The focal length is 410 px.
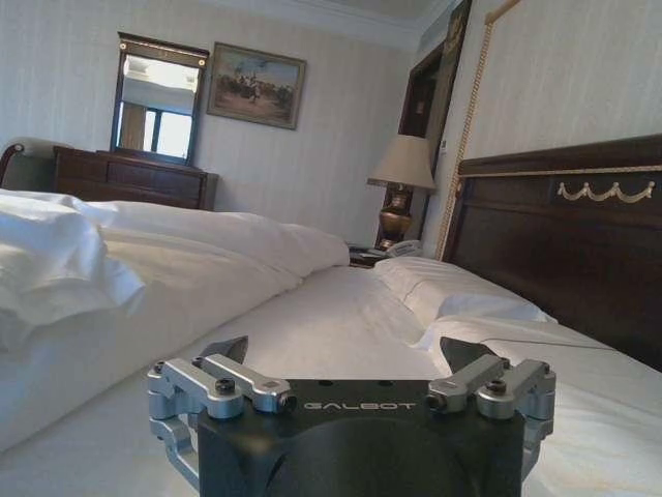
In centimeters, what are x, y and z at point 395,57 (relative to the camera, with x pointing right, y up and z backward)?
(62.8, 175.8, -367.5)

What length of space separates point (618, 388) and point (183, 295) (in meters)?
0.768

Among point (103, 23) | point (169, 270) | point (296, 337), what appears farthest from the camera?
point (103, 23)

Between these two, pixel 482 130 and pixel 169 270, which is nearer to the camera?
pixel 169 270

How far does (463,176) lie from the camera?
2031 mm

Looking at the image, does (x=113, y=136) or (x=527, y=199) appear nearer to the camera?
(x=527, y=199)

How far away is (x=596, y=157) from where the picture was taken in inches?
46.12

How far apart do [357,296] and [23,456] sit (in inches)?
42.92

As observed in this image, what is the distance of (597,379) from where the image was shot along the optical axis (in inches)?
27.39

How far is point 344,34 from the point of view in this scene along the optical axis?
3.602m

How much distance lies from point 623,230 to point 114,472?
122.7cm

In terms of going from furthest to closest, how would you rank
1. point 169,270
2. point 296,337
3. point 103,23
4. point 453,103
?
point 103,23, point 453,103, point 296,337, point 169,270

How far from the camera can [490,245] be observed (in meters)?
1.729

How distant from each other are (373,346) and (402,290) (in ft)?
1.821

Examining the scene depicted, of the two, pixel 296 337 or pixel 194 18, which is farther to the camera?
pixel 194 18

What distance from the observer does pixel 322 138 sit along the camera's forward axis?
12.251ft

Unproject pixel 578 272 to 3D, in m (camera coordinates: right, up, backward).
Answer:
(0.750, -0.066, -1.198)

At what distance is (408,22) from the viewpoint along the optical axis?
140.30 inches

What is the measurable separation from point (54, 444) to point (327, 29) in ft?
12.534

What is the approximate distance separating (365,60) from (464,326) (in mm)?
3328

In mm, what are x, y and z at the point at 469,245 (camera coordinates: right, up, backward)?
(678, 23, -1930)

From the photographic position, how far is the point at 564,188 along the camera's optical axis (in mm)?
1304

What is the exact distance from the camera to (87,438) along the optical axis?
48.1cm
